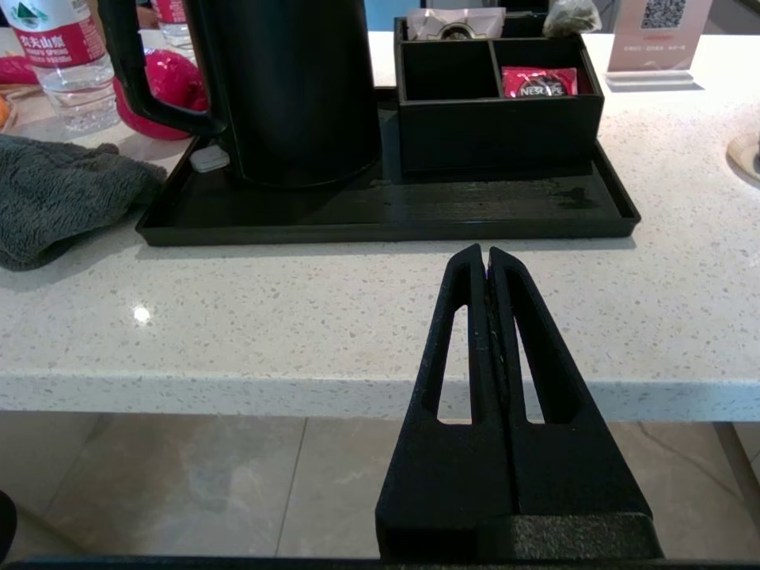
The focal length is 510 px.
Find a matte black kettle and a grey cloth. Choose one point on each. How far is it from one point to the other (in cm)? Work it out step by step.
Matte black kettle: at (279, 48), depth ~ 33.9 cm
Grey cloth: at (33, 191), depth ~ 33.1 cm
Gap across the image ~ 18.7 cm
Depth gap = 33.9 - 33.1 = 0.8 cm
Total distance = sqrt(gap across the image**2 + depth gap**2) = sqrt(18.7**2 + 0.8**2) = 18.7 cm
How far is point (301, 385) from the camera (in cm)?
28.5
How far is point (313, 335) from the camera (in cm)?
30.5
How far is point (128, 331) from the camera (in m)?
0.305
